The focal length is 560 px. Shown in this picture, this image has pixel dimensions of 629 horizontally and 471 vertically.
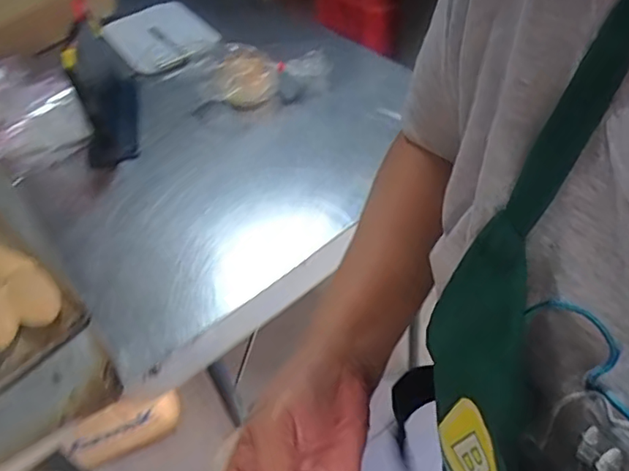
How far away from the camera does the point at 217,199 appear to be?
2.351 ft

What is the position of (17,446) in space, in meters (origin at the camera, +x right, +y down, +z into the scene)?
(-0.272, 0.193, 0.512)

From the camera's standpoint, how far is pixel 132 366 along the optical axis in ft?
1.829

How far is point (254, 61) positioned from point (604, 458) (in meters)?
0.749

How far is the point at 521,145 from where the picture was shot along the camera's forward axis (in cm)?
23.4

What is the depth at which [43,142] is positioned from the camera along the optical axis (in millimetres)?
813

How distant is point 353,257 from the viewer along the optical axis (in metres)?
0.376

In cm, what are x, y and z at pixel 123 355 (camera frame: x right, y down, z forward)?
(-19.3, 12.1, 56.4)

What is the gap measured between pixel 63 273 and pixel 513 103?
0.558 metres

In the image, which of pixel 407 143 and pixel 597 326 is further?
pixel 407 143

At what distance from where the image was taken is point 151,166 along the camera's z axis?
0.766 metres

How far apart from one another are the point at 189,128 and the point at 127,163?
103mm

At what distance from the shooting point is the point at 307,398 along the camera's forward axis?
0.311 metres

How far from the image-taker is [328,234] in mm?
660

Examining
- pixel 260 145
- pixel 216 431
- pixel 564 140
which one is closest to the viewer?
pixel 564 140

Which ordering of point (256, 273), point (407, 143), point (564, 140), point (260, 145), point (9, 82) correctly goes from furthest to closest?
point (9, 82)
point (260, 145)
point (256, 273)
point (407, 143)
point (564, 140)

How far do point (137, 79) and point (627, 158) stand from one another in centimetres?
89.1

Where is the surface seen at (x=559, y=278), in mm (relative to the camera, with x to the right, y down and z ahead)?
(95, 17, 217)

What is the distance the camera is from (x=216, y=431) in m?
1.097

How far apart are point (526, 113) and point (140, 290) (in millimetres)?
496

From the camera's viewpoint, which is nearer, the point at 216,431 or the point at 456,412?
the point at 456,412

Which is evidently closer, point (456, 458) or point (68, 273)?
point (456, 458)

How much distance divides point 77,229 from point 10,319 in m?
0.154
